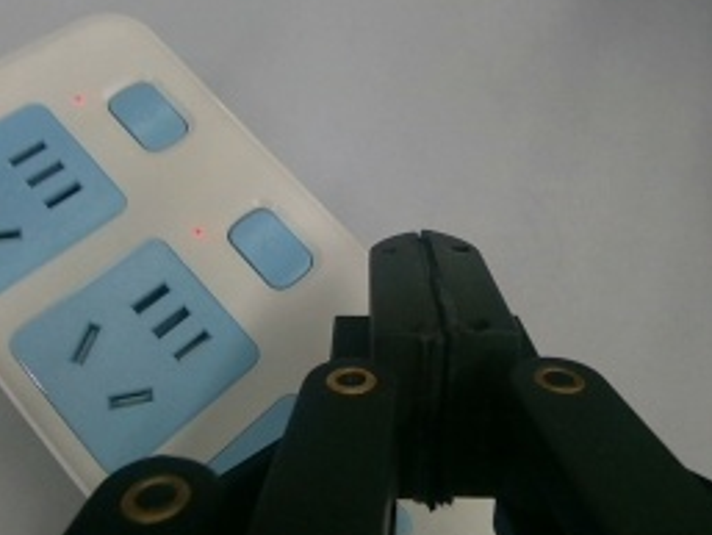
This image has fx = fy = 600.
### Assess if the strip at [56, 228] is at a larger distance from the camera than the point at [95, 1]. (yes/no)
No

### Assess if the point at [677, 267] is at a larger distance from the camera than the point at [18, 206]. (yes/no)
Yes

### Assess if the point at [450, 115] is at a larger distance from the camera than the point at [555, 528]. (yes/no)
Yes

### Assess if the point at [350, 372] is at a larger distance from the camera than the point at [602, 51]. (yes/no)
No

